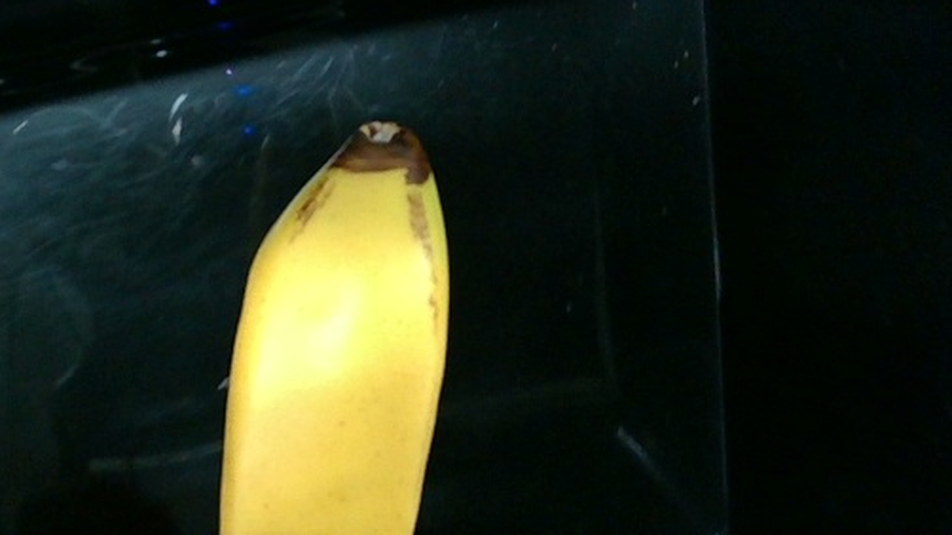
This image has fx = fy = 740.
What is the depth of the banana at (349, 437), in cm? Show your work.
Physical size: about 3.1 cm
Opposite edges: (225, 419), (426, 448)
Apparent size = sqrt((426 - 225)^2 + (448 - 419)^2) = 203 px
Distance = focal length * physical size / apparent size = 740 * 3.1 / 203 = 11.3 cm
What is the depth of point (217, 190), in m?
0.206
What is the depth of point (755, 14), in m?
0.197
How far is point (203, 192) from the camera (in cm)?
20.6
